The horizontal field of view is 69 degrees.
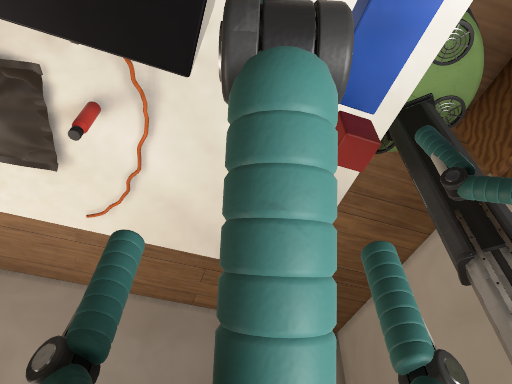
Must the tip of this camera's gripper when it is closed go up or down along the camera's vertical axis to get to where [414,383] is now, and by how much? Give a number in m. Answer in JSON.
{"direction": "down", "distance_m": 0.058}

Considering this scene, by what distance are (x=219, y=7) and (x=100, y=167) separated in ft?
1.417

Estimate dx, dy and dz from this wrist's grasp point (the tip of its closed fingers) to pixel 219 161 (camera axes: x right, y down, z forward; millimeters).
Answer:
(-80, -65, 669)

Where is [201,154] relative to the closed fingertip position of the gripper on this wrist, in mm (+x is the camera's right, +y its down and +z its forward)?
(-117, -79, 657)

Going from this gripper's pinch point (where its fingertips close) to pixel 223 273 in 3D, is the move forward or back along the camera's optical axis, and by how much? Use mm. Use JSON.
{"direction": "back", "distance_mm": 88}

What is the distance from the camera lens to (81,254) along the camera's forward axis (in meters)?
2.168

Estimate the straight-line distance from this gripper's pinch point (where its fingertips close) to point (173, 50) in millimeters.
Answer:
117

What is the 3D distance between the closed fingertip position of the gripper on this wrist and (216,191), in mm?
731

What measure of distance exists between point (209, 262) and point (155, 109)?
1.597 metres

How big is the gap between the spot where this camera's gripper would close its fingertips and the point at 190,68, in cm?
11.4

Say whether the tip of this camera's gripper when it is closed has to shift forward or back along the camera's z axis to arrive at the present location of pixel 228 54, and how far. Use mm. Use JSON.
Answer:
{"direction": "back", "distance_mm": 87}

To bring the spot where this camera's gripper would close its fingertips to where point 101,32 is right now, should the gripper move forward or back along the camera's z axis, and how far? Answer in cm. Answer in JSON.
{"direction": "forward", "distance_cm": 6.8}

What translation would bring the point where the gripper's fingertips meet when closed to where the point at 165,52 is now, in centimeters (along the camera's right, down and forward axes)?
(-5.1, -7.6, 7.5)

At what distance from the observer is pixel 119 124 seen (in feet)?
2.435

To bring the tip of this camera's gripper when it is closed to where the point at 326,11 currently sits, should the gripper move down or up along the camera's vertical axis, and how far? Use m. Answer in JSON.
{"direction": "up", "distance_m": 0.020}

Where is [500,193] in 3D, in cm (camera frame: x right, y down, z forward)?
(12.5, 0.1, 18.9)

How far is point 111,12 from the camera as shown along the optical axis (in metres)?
0.193

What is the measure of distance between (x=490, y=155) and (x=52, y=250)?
2.243 meters

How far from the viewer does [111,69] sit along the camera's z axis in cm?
66.8

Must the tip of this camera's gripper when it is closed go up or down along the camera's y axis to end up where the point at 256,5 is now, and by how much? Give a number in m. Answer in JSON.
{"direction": "up", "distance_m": 0.021}
